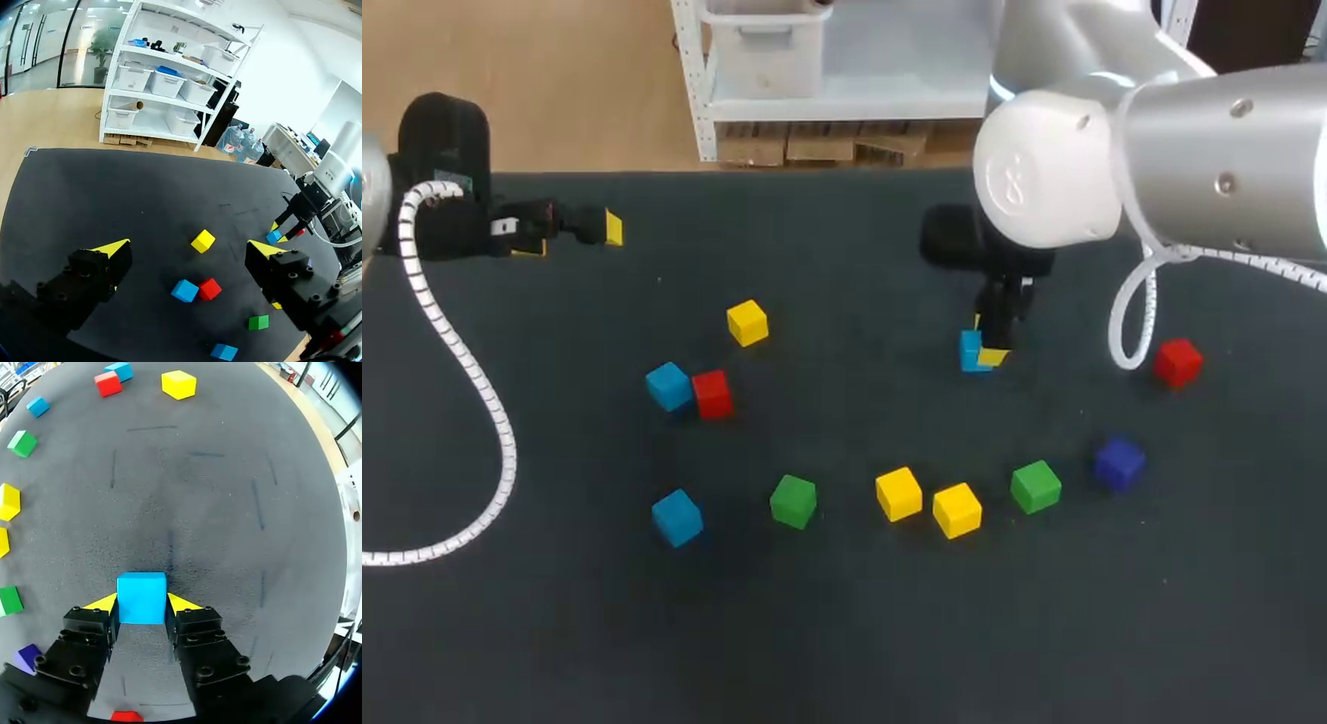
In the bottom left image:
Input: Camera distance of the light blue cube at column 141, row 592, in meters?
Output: Roughly 0.087m.
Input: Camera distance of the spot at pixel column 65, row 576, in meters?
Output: Roughly 0.111m.
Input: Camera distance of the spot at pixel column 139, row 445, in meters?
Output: Roughly 0.127m.
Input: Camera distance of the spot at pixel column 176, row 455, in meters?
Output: Roughly 0.129m.
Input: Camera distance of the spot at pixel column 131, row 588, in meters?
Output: Roughly 0.087m.
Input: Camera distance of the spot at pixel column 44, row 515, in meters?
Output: Roughly 0.112m.
